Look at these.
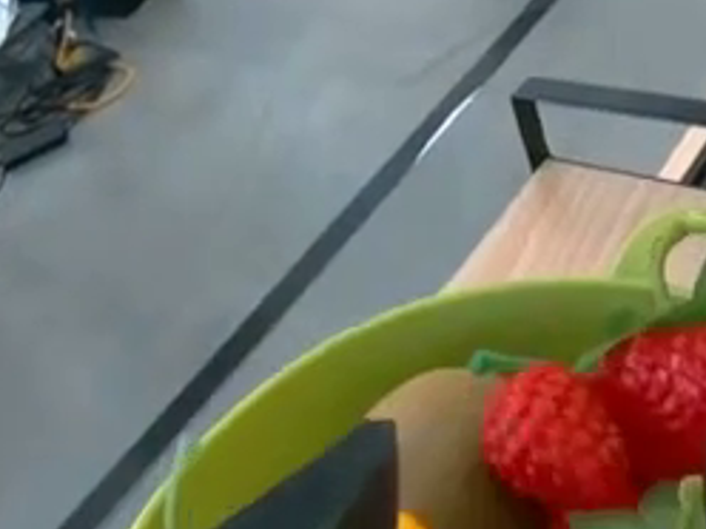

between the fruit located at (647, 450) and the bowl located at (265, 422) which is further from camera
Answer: the bowl
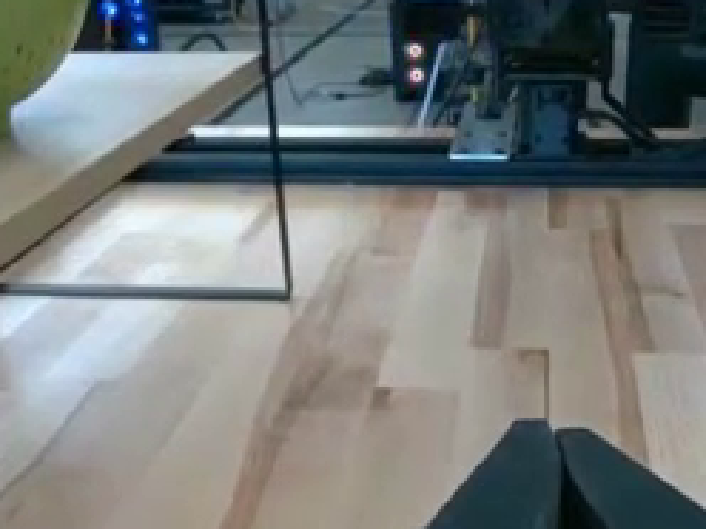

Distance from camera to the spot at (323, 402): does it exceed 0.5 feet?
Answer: yes
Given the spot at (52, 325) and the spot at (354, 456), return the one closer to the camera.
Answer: the spot at (354, 456)
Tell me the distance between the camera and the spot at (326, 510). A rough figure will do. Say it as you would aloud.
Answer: one foot
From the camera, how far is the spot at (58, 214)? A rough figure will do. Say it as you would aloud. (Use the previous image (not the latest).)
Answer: eight feet
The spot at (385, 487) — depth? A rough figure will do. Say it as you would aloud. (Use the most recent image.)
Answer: one foot
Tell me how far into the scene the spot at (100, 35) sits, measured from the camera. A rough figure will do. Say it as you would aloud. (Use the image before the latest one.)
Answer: eleven feet
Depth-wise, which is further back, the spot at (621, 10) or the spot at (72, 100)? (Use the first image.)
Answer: the spot at (72, 100)
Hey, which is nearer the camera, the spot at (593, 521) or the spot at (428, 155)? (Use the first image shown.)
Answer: the spot at (593, 521)
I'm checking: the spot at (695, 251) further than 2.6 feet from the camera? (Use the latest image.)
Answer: no
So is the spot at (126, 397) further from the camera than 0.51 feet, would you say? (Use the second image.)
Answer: yes
